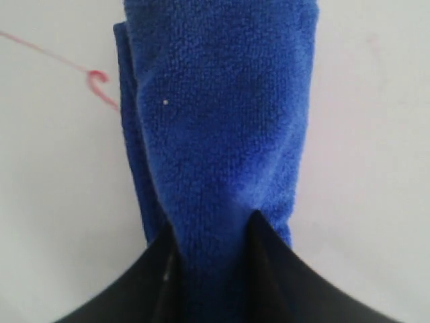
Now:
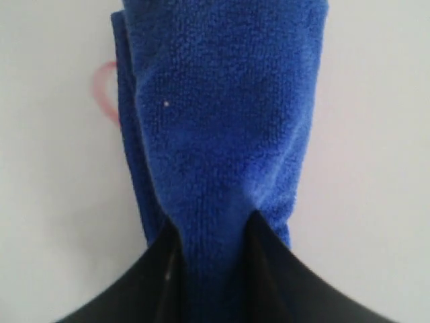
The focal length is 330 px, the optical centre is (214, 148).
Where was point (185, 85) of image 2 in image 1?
moved
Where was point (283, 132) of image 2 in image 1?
moved
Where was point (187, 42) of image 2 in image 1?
moved
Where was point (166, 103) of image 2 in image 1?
moved
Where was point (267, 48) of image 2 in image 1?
moved
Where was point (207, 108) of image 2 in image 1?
moved
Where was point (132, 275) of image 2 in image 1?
on the gripper
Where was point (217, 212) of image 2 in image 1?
moved
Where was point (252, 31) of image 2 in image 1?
moved
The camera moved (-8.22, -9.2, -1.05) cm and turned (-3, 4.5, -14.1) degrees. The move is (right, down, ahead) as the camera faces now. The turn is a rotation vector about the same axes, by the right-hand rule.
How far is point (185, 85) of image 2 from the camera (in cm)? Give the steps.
Same point in image 1: it moved, so can't triangulate
Depth by eye ≈ 9.7 cm
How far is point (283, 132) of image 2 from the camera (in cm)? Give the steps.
Same point in image 1: it moved, so can't triangulate
Depth by eye ≈ 10.2 cm
